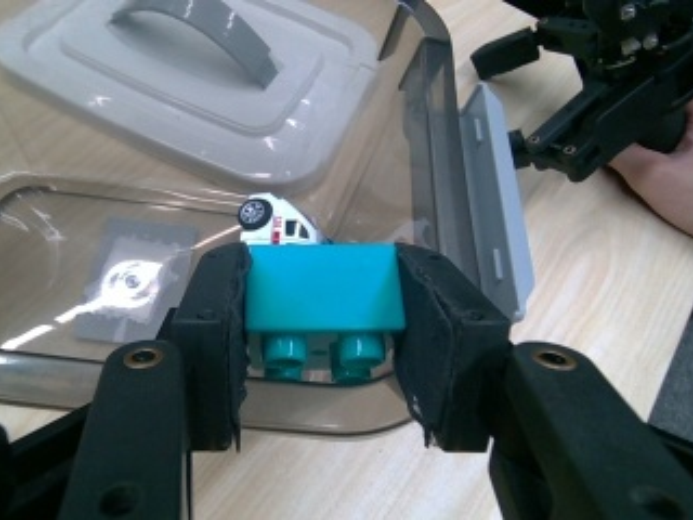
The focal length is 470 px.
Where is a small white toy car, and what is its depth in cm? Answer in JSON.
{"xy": [276, 224], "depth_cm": 21.5}
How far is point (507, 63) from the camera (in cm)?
32.8
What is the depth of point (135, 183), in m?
0.28
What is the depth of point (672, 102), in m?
0.24
